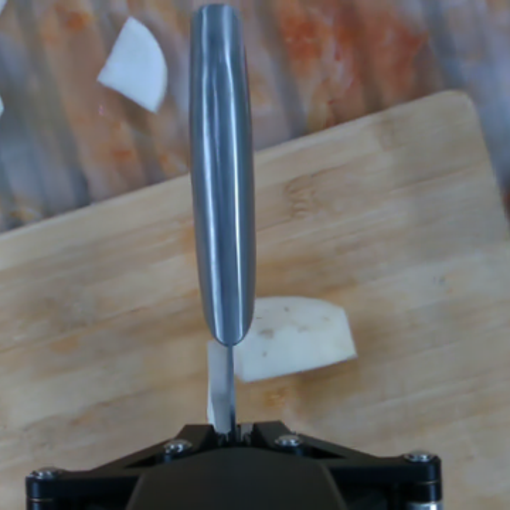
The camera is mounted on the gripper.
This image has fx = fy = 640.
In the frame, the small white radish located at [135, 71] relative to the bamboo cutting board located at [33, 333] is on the right.
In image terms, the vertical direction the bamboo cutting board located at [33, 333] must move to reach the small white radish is up.
